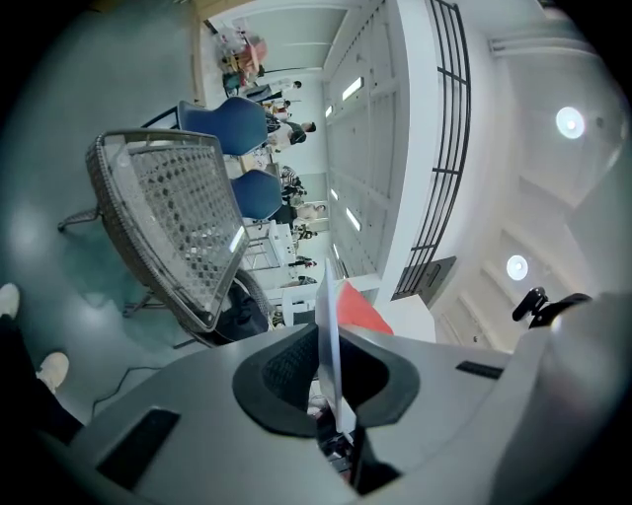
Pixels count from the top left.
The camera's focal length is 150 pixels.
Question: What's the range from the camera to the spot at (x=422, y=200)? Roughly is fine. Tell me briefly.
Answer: 190 cm, roughly.

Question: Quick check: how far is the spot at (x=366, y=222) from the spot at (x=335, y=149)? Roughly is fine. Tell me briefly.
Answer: Approximately 354 cm.

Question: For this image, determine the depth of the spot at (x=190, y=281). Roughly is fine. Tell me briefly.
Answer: The depth is 38 cm.

